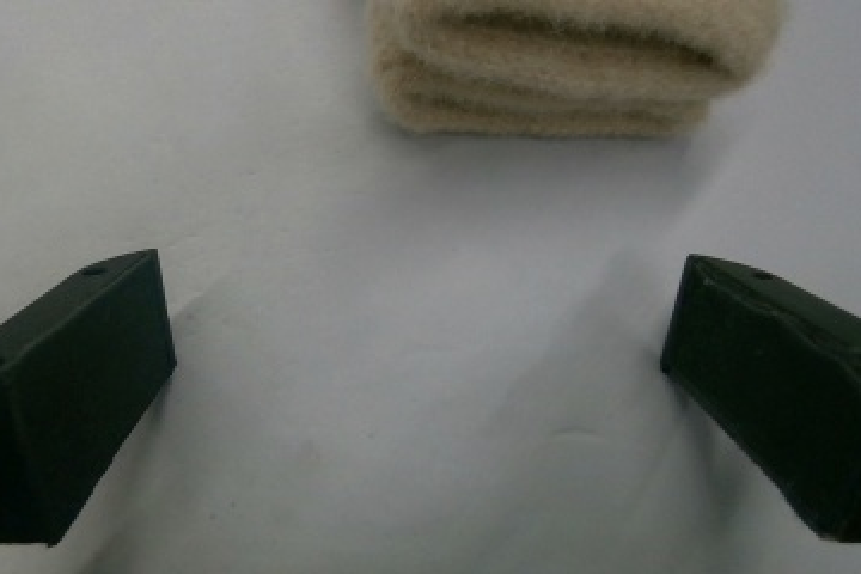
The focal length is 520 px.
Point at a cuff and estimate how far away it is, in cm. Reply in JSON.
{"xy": [565, 65], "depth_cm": 9.7}
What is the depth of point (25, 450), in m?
0.057
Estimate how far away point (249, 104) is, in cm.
12.2
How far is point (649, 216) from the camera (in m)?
0.113
